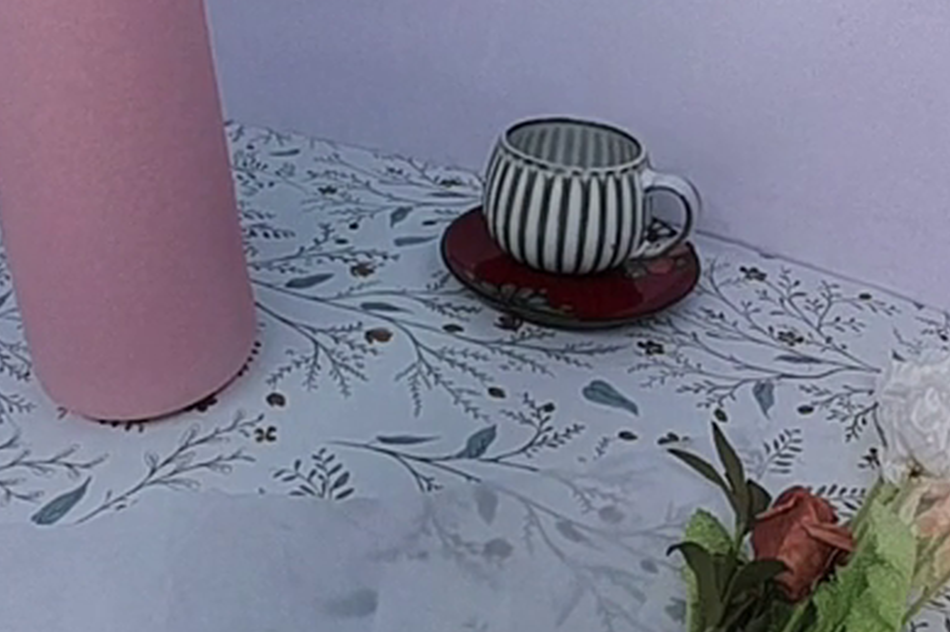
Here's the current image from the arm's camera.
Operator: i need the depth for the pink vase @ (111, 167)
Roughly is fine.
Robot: 31 centimeters
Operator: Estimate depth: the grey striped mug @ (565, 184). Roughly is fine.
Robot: 44 centimeters
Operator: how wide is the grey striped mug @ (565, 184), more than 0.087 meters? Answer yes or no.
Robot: Yes
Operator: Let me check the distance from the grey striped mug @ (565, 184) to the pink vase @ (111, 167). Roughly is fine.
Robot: 24 centimeters
